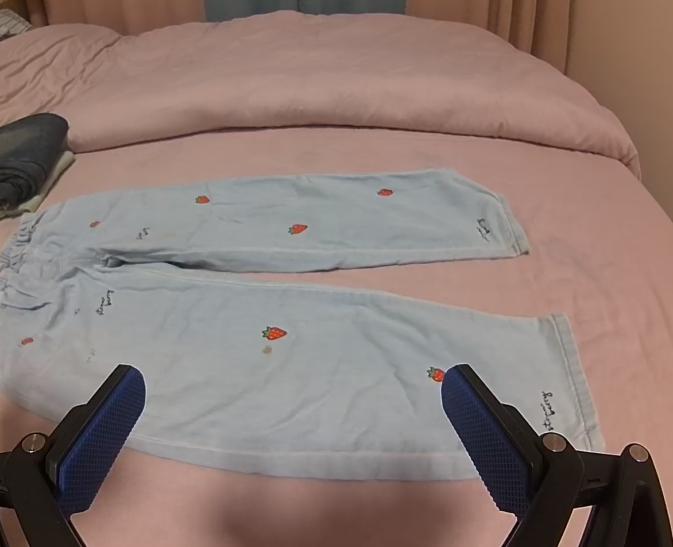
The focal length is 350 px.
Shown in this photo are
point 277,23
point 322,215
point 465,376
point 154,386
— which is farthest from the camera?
point 277,23

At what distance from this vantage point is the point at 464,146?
0.563m

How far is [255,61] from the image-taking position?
2.252 ft

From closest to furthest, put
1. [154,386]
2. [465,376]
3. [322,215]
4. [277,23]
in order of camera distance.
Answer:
[465,376]
[154,386]
[322,215]
[277,23]

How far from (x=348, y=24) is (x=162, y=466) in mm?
1162

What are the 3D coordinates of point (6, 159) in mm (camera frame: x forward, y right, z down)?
(408, -595, -208)

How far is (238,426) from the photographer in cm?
25.9

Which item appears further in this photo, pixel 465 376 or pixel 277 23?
pixel 277 23

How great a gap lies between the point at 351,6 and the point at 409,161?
0.929m

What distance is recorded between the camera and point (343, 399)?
0.932ft

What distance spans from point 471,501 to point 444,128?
0.568m

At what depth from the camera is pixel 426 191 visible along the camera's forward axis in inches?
18.74

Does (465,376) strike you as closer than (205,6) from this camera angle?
Yes

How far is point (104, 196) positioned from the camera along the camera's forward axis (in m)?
0.470

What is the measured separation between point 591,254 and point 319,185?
15.73 inches

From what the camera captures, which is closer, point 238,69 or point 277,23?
point 238,69

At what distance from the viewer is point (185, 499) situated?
213mm

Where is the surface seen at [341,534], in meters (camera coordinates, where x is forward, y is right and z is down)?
(0.208, 0.009, 0.190)

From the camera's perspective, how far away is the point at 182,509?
207mm

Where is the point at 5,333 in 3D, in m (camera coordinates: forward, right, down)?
(0.289, -0.403, 0.080)

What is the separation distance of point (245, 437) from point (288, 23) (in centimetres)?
113.0

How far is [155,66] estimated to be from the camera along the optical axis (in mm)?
748

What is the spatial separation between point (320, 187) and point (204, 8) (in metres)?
1.060
